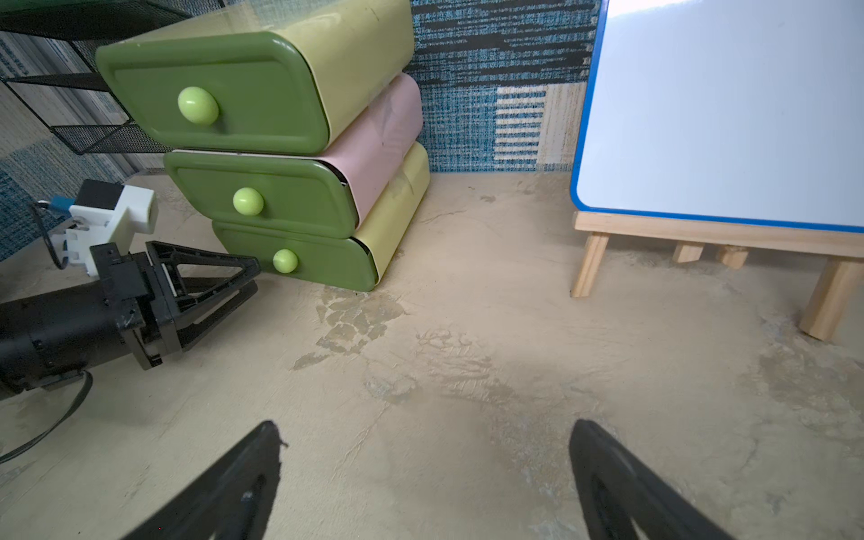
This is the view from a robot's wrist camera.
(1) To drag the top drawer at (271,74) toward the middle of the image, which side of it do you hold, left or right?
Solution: right
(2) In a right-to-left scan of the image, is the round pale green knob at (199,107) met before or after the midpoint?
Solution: after
